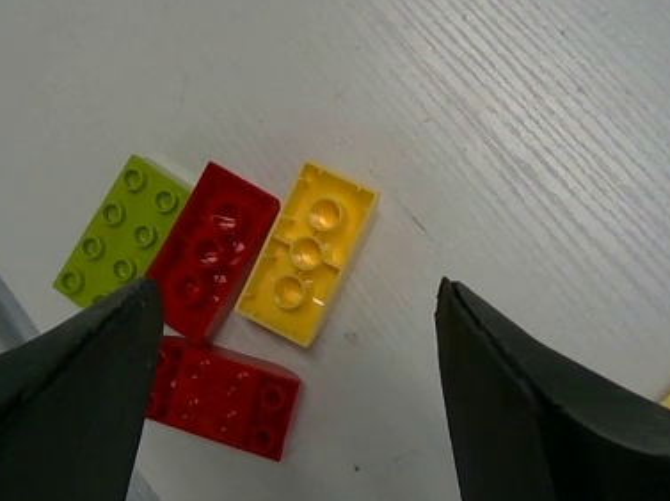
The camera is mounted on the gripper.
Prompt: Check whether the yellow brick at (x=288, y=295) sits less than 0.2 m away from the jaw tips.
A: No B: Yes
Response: B: Yes

